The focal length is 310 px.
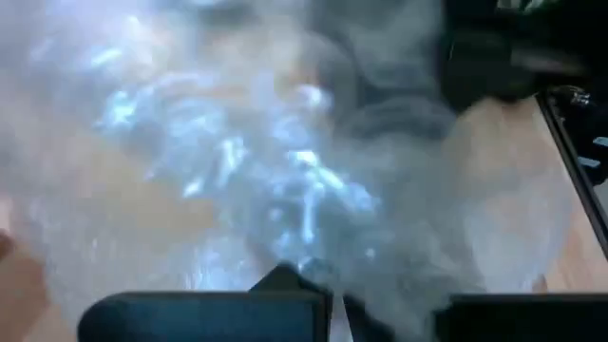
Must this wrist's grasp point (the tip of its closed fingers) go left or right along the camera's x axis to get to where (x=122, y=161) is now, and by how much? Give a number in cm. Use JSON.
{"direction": "left", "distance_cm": 15.1}

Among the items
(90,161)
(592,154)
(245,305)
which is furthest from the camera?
(592,154)

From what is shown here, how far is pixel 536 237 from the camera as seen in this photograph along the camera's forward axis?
10.51 inches

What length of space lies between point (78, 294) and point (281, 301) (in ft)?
0.68

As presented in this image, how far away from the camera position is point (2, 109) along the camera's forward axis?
23.0 centimetres

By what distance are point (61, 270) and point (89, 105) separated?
0.442 ft

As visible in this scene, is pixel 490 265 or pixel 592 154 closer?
pixel 490 265

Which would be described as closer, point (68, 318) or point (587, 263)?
point (68, 318)

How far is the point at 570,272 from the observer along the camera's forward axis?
0.821 ft

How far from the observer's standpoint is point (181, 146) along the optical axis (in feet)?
0.81

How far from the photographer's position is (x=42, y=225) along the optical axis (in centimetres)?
19.7

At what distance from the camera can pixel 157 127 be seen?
0.823 feet

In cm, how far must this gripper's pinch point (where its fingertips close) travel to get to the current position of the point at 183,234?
14.2

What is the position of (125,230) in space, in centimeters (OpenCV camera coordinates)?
(-12.2, 3.8, 20.6)

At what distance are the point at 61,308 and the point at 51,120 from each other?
0.15 metres

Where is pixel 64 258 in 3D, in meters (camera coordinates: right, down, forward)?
(-0.151, 0.053, 0.190)

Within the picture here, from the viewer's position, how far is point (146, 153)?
0.787 ft

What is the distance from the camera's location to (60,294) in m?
0.18

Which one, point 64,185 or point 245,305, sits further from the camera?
point 64,185

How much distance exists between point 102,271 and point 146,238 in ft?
0.10

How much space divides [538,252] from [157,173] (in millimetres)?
319

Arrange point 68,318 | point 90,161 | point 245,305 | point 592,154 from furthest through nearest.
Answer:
point 592,154 → point 90,161 → point 68,318 → point 245,305

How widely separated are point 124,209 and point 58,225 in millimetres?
39

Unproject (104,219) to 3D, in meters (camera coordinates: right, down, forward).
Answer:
(-0.137, 0.031, 0.207)

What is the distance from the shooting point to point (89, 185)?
21.8 cm

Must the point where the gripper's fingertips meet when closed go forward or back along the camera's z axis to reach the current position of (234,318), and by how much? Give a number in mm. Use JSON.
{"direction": "back", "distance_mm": 74}

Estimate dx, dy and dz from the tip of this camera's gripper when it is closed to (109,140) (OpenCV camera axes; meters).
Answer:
(-0.165, -0.046, 0.131)
